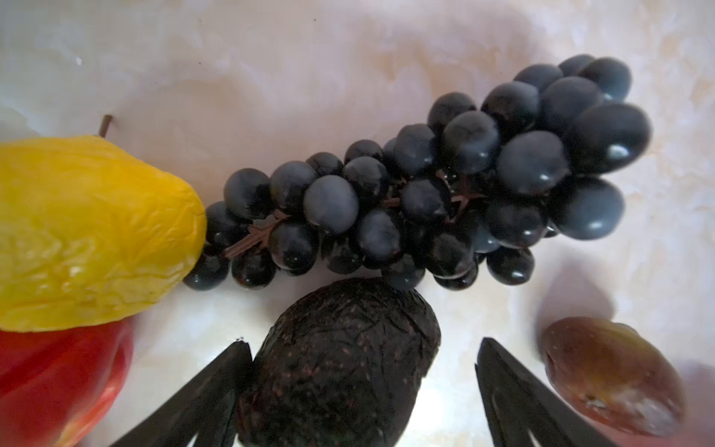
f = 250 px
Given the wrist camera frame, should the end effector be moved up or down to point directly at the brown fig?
Down

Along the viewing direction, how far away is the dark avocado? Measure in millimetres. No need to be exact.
77 millimeters

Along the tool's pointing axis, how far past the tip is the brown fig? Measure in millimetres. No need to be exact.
8 millimeters

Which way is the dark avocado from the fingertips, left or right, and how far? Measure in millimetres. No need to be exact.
6 millimeters left

